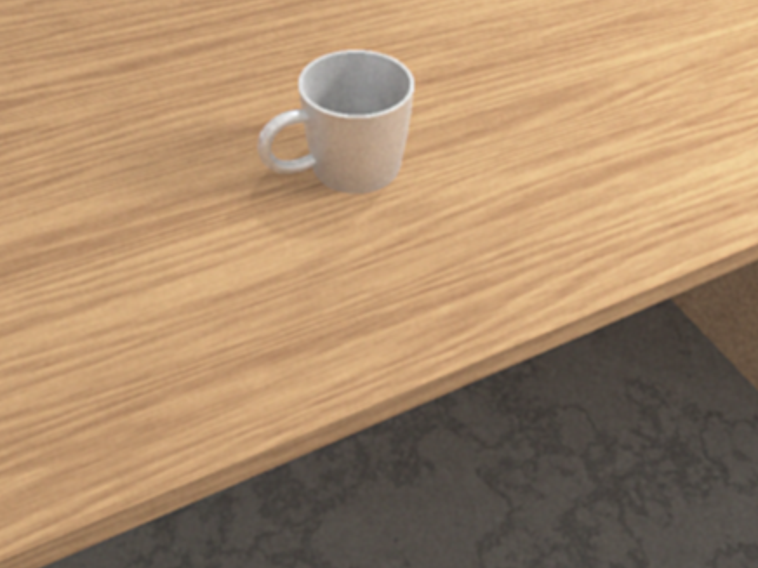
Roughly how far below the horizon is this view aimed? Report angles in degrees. 52
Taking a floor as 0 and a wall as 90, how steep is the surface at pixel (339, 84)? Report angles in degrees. 86
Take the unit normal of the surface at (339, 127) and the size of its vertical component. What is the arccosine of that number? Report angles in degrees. 88
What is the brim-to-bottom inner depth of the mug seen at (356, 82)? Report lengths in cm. 7.5
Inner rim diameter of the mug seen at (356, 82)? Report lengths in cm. 8.0
